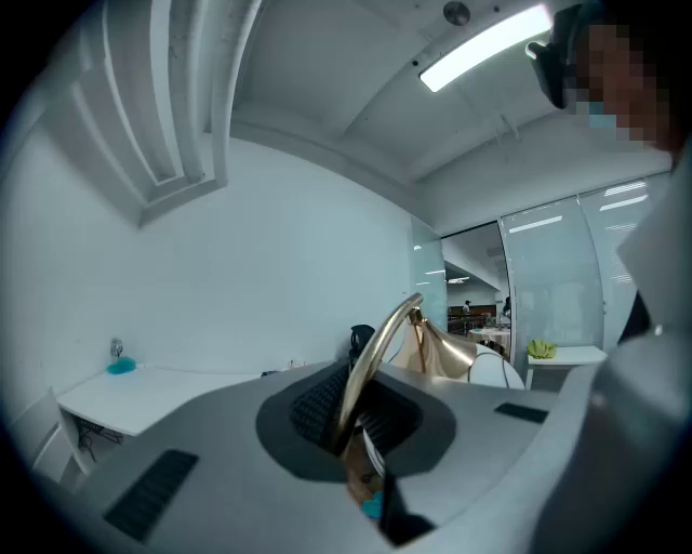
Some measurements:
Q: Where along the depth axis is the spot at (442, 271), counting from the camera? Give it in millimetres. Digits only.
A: 2159
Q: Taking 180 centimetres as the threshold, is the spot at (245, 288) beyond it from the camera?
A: no
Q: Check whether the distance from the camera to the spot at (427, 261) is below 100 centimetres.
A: no
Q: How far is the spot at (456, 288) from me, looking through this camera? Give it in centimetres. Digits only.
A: 418.8
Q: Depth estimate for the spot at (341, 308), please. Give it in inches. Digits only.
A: 50.0
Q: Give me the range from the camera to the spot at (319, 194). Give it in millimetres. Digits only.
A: 1301
